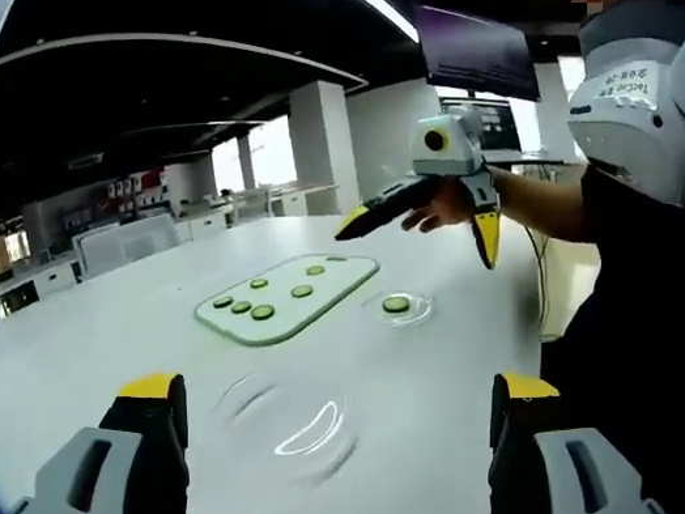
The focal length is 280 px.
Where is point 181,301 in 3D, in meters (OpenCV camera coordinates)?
(-0.295, 0.085, 0.442)

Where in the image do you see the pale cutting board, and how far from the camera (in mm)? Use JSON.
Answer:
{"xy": [289, 297], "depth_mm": 397}

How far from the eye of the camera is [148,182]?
4.762m

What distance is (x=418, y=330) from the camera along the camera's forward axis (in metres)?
0.284

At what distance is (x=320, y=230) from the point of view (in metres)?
0.859

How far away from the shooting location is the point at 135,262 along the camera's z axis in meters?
0.855

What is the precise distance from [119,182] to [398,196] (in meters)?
6.521

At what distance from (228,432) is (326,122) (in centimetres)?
470.1

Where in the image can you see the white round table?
[81, 356]

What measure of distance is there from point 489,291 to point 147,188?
21.057 ft

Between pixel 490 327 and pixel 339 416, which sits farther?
pixel 490 327

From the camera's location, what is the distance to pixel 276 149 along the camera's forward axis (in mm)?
5491

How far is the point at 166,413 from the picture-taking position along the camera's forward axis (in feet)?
0.215

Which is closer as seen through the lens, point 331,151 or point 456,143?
point 456,143

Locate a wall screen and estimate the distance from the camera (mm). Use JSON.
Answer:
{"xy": [477, 51], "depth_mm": 725}

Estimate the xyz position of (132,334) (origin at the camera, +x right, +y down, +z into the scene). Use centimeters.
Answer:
(-32.4, 12.5, 32.6)

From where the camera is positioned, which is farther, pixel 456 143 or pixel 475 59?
pixel 475 59

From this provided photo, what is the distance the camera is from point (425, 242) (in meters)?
0.585

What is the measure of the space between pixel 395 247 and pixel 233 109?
17.715 ft

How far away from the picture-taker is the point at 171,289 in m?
0.509
